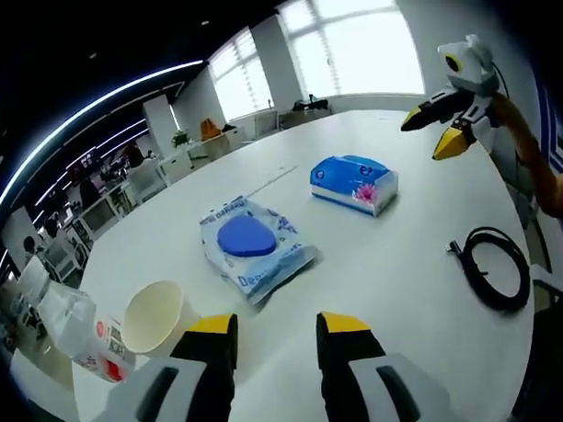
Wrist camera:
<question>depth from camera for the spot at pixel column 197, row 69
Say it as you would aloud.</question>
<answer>three hundred seventy-three centimetres</answer>
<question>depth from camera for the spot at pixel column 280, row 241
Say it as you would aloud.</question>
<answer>twenty-seven centimetres</answer>
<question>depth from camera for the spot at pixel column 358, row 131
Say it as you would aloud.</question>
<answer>seventy-nine centimetres</answer>
